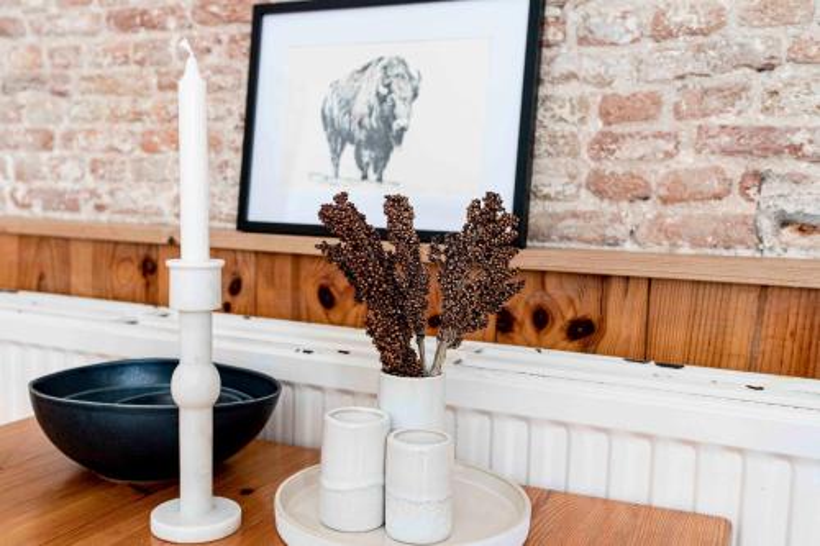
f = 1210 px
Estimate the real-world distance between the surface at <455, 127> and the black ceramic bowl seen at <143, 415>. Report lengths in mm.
roughly 482 millimeters
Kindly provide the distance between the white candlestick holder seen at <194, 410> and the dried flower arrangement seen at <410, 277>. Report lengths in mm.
Roughly 218 millimeters in a straight line.
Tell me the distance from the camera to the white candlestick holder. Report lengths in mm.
Close to 1035 millimeters.
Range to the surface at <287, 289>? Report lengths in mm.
Looks like 1461 millimeters.
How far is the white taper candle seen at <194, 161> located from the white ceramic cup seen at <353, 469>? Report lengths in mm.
I get 289 millimeters.
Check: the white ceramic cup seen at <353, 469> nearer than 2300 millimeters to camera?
yep
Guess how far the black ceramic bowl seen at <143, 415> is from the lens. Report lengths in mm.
Its depth is about 1070 millimeters.
